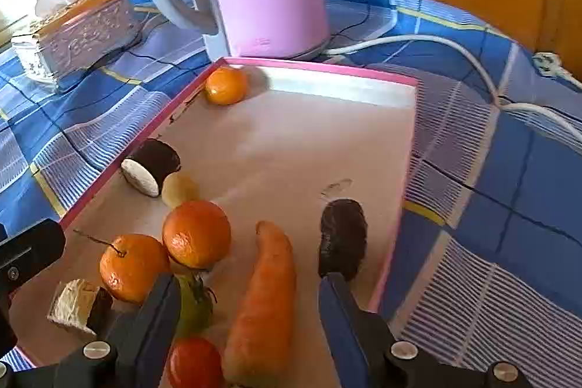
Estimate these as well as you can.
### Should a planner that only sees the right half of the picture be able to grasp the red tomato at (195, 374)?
no

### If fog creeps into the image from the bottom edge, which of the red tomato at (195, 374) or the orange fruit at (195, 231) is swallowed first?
the red tomato

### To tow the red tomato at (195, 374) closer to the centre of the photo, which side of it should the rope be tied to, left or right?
right

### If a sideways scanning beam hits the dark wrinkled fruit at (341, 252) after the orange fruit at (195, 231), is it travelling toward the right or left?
right

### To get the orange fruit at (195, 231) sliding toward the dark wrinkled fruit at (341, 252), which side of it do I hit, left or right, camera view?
left

